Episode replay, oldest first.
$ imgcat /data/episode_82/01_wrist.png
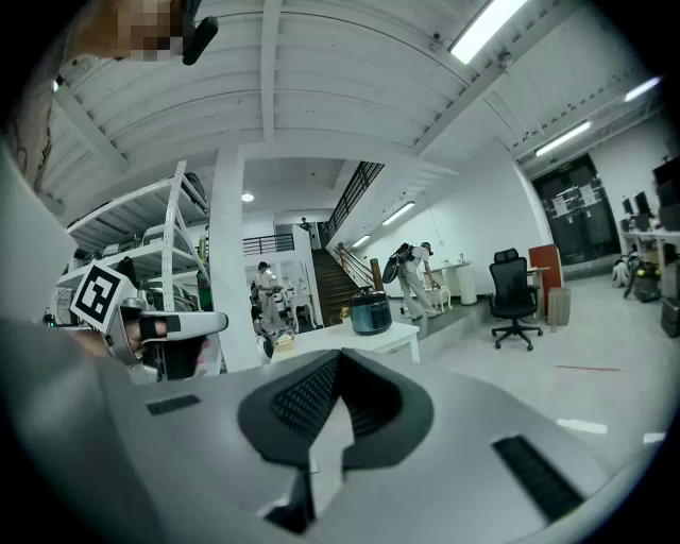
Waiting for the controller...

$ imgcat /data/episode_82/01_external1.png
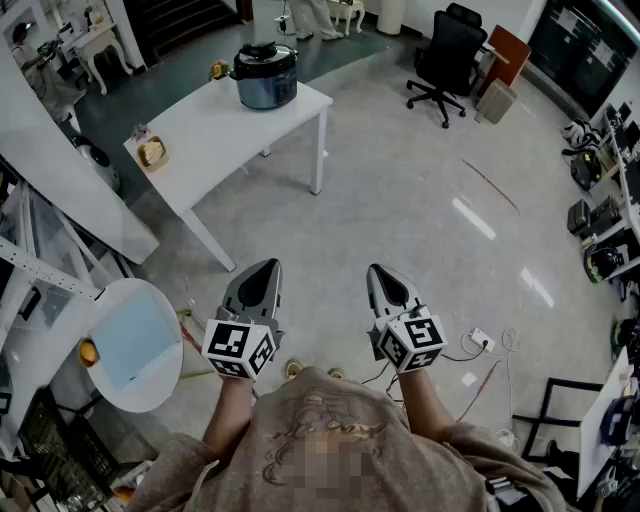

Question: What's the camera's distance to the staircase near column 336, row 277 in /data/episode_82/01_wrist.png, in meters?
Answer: about 5.05 metres

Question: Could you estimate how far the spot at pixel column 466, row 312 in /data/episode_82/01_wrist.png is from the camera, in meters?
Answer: about 2.02 metres

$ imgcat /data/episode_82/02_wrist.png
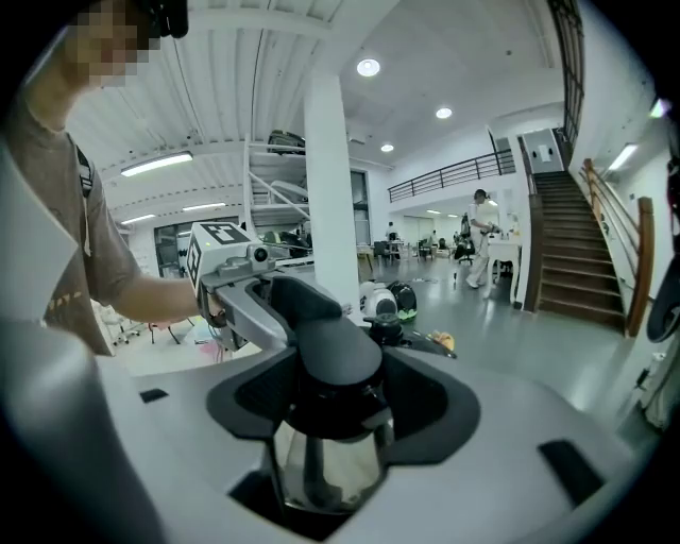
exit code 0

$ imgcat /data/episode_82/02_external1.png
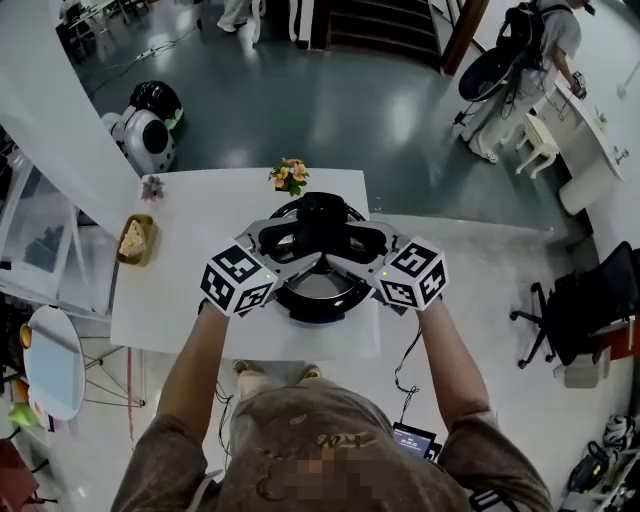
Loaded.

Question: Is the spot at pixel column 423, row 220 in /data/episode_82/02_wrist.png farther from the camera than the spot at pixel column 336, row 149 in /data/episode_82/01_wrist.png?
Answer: yes

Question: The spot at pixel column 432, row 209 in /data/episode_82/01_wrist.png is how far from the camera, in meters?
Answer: about 3.16 metres

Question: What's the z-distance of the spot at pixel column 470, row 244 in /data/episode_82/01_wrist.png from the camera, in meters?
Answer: about 2.50 metres

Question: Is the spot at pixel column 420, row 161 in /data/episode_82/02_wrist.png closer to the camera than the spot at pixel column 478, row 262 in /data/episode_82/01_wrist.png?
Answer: no

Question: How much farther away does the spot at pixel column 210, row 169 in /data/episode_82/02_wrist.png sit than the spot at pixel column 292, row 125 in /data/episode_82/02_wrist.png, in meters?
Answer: about 0.65 metres

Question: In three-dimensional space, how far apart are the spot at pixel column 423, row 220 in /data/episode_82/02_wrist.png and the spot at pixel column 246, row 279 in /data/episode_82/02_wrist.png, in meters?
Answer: about 8.01 metres

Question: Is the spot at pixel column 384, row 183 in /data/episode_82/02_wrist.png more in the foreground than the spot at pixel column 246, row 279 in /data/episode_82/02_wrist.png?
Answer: no

